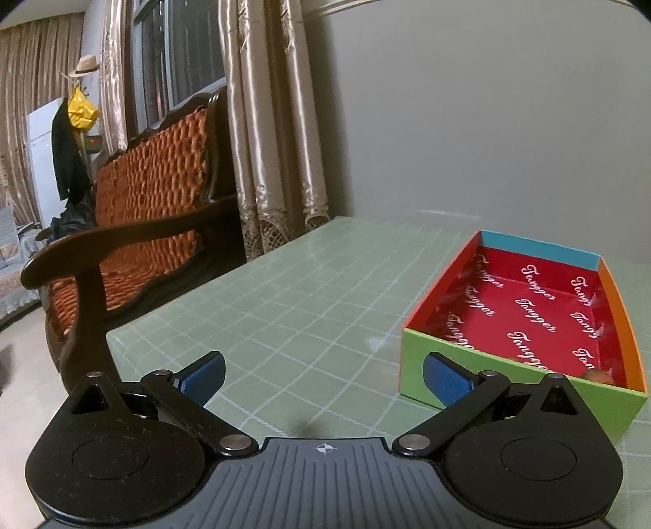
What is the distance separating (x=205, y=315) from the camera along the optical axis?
1.114ft

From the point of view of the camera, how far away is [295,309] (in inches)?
13.37

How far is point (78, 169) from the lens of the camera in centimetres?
154.3

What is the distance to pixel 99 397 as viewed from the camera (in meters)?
0.073

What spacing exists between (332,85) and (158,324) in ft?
2.161

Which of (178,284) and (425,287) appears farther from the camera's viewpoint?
(178,284)

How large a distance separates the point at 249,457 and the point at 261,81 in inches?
28.77

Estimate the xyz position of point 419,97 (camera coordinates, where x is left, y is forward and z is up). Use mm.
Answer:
(-200, 540, 391)

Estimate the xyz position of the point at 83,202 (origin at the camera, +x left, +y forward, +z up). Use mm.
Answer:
(1738, 1624, 567)

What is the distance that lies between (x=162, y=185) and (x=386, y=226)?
79.8 centimetres

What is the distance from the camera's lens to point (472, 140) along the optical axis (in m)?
0.517

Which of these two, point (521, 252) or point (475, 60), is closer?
point (521, 252)

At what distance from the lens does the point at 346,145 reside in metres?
0.693

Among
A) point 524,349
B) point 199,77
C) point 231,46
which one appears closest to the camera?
point 524,349

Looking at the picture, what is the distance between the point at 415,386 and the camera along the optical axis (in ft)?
0.643

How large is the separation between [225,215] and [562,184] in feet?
2.601

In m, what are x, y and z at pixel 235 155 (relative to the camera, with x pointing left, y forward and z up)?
(0.215, 0.662, 0.301)

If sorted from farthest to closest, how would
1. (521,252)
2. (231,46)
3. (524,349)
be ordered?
(231,46) → (521,252) → (524,349)

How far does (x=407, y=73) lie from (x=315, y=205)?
38.7 cm

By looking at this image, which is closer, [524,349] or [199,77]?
[524,349]

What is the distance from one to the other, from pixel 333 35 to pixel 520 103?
470 mm

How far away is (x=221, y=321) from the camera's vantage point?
326 mm

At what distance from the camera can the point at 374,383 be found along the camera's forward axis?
22.5cm
